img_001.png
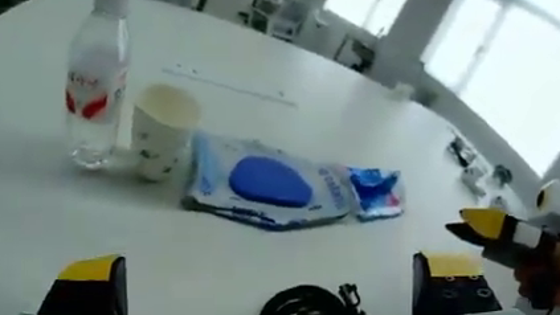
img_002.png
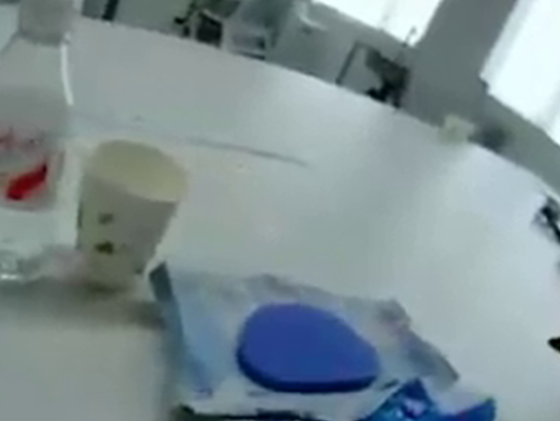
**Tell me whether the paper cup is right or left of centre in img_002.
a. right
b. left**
b.

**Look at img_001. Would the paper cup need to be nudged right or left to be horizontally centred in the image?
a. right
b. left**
a.

